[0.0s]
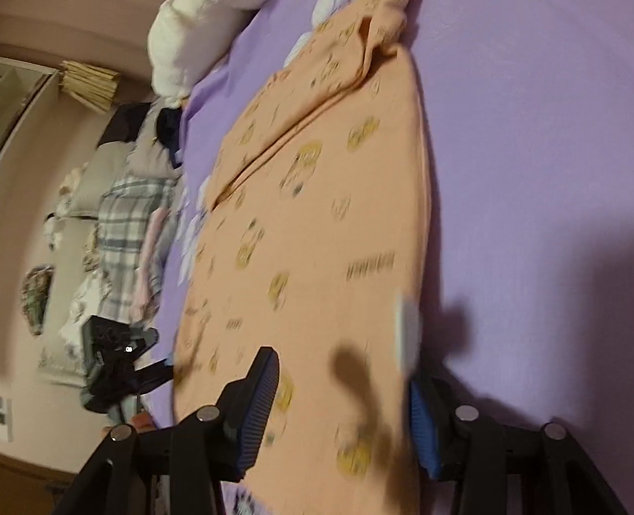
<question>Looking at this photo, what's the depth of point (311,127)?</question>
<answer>roughly 23.4 centimetres</answer>
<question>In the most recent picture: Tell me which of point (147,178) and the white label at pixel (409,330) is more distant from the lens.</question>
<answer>point (147,178)</answer>
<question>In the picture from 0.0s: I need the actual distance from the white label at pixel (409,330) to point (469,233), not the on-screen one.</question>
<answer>roughly 4.3 centimetres</answer>
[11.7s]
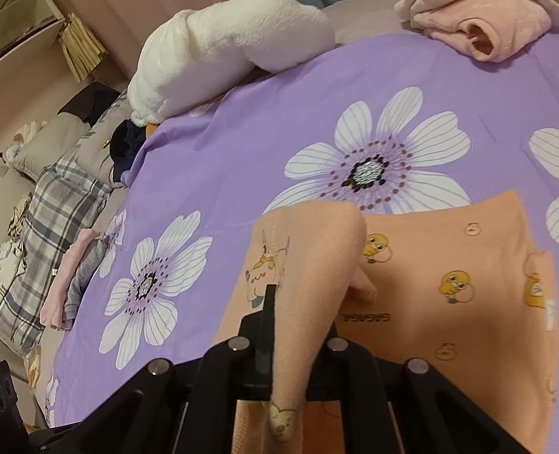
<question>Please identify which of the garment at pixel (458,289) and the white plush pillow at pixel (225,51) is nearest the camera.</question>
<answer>the garment</answer>
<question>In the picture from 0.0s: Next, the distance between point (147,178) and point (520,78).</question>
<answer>roughly 122.1 centimetres</answer>
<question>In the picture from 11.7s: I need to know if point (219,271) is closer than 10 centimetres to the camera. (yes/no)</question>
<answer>no</answer>
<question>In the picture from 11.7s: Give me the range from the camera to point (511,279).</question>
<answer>roughly 11.5 centimetres</answer>
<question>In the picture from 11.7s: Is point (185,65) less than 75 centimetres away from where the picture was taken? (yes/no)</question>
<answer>yes</answer>
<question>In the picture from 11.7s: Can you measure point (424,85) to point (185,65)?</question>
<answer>roughly 36.3 centimetres</answer>
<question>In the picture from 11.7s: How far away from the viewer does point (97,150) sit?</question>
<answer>roughly 74.5 centimetres</answer>
